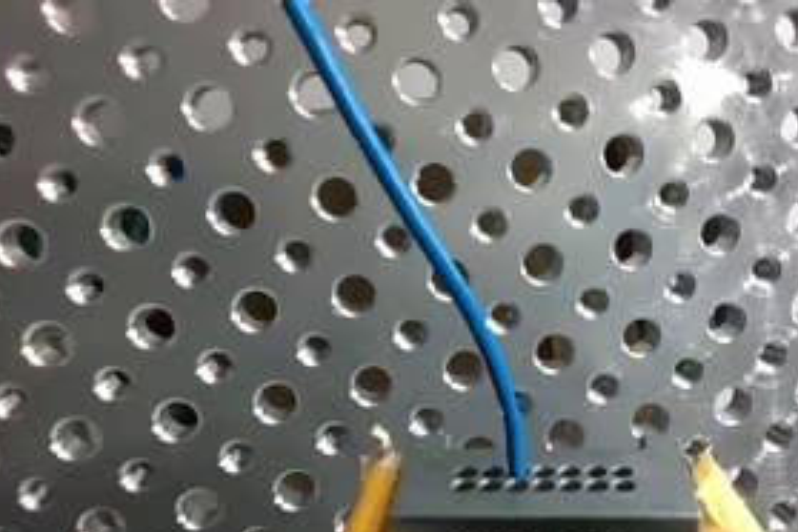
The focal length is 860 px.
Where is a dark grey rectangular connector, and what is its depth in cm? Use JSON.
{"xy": [596, 519], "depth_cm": 11.9}
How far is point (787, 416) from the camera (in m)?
0.204
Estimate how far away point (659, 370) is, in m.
0.195
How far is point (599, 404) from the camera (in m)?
0.195
